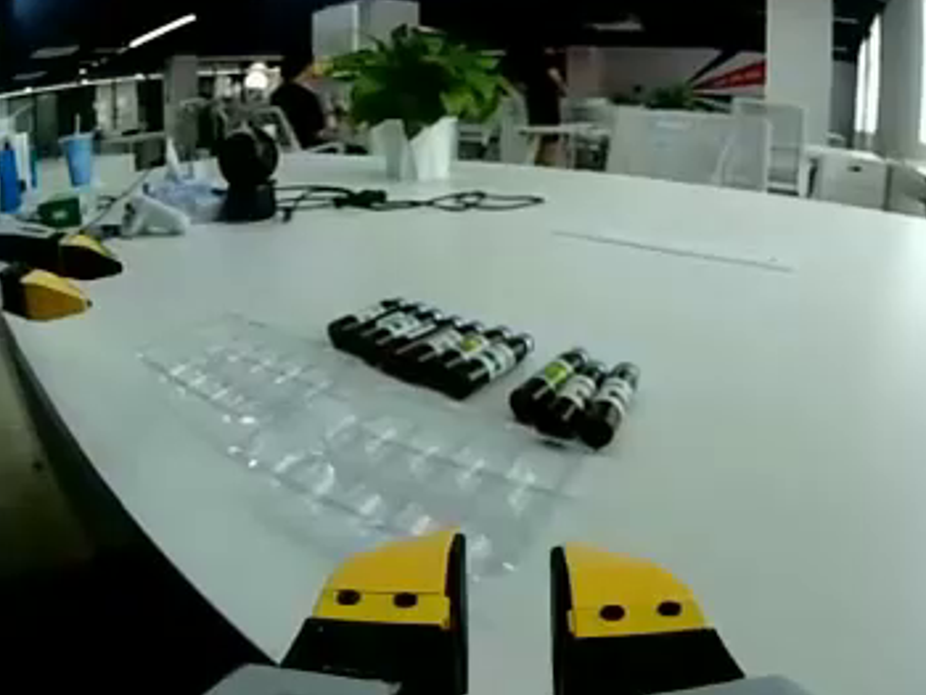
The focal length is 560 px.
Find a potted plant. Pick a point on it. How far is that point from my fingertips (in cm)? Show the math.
Where the fingertips would meet: pixel (574, 494), depth ≈ 12.8 cm
Potted plant: pixel (424, 83), depth ≈ 103.0 cm
Forward = object depth − fingertip depth = 103.0 − 12.8 = 90.2 cm
Right of the fingertips ≈ -21.3 cm
Down from the fingertips ≈ -41.5 cm
Total distance = √(forward² + right² + down²) = √(90.2² + (-21.3)² + (-41.5)²) = 101.5 cm
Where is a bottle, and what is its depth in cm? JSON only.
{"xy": [604, 413], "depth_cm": 26.9}
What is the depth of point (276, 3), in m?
5.680
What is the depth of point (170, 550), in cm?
16.9
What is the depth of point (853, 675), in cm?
12.3
